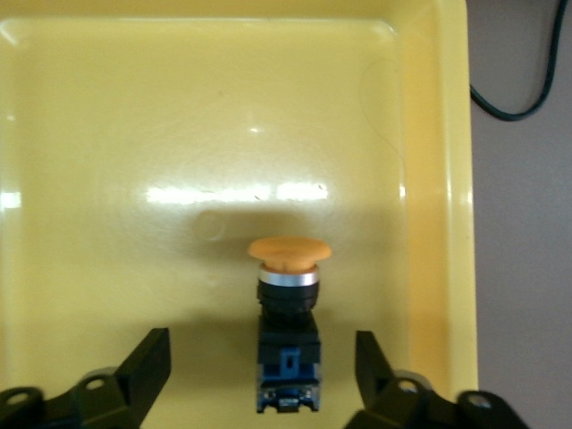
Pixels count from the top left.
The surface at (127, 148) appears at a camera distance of 184 millimetres.
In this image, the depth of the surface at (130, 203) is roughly 184 millimetres.
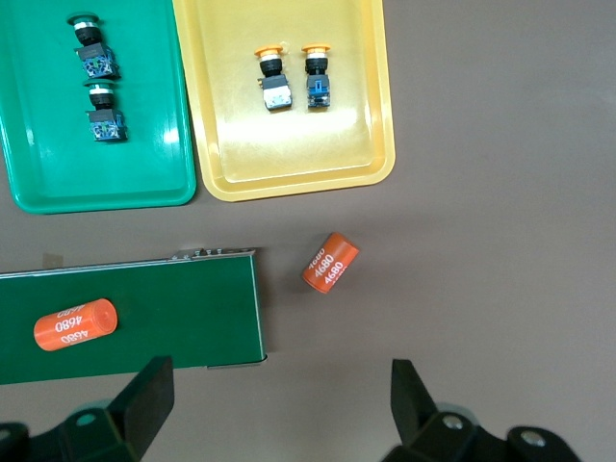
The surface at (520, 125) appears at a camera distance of 532 millimetres.
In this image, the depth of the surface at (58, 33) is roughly 496 millimetres.
